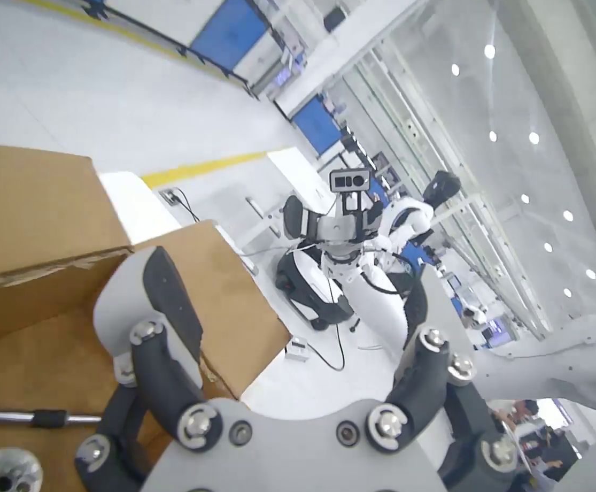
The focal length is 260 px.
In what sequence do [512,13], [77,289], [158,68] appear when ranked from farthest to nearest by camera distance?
[512,13] → [158,68] → [77,289]

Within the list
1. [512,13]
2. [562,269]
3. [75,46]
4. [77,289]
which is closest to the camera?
[77,289]

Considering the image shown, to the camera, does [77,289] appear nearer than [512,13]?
Yes

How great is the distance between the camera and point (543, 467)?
7.979 ft

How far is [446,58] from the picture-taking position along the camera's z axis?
5.470 meters

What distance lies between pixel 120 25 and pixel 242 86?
9.383 feet

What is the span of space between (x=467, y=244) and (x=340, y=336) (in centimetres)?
599.5

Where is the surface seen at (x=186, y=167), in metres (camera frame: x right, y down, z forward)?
(-0.854, -0.605, 1.941)

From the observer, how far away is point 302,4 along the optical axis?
5.701m

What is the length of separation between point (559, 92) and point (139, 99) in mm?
7243

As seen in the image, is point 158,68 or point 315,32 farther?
point 315,32

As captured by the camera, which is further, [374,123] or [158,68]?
[374,123]

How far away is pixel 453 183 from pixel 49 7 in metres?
3.068

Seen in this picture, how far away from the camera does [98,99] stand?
1567 millimetres

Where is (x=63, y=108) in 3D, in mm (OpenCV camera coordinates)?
(-1270, -747, 1307)

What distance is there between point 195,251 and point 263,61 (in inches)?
224.03

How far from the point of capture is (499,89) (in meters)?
5.298

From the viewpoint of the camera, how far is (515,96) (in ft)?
17.215

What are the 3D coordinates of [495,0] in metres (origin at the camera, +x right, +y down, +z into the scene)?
(3.919, -4.909, 4.624)

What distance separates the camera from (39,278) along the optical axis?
0.219 m

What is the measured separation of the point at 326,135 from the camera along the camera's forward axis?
265.30 inches

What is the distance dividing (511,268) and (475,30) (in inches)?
217.66

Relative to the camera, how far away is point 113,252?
283 mm
